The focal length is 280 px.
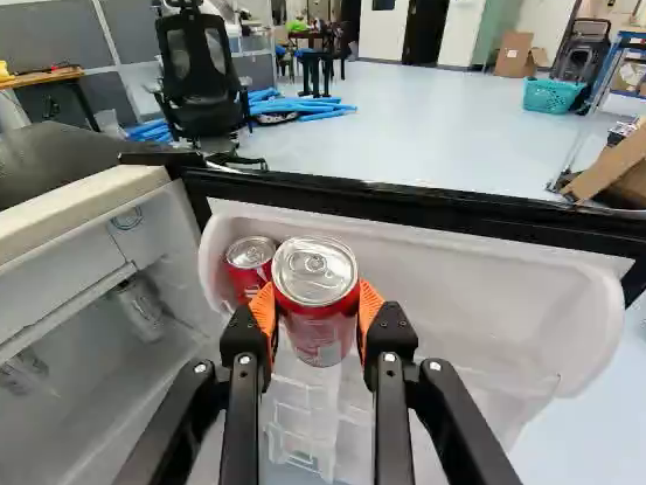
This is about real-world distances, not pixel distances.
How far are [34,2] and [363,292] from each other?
3328mm

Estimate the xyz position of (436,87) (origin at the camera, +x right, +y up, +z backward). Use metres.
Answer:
(1.916, 2.627, -4.801)

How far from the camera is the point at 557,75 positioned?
3793 millimetres

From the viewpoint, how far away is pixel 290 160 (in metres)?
2.359

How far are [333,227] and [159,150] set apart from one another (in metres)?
0.220

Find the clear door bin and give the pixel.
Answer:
[490, 318]

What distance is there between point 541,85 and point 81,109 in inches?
196.04

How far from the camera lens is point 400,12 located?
19.991 ft

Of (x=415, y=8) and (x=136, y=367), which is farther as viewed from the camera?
(x=415, y=8)

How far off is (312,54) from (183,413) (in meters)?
4.093

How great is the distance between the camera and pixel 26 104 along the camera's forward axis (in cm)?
212.3

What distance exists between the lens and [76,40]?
7.174 ft

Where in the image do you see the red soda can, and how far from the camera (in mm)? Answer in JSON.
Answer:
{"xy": [318, 306], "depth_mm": 168}

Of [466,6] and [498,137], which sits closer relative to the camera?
[498,137]

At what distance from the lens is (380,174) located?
212.3 cm

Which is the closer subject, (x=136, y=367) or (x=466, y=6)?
(x=136, y=367)

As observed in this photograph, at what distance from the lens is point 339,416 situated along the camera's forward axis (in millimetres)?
448

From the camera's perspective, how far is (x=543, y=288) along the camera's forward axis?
0.262 m

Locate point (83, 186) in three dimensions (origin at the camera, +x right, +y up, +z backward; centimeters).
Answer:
(-23.5, 5.5, -26.6)
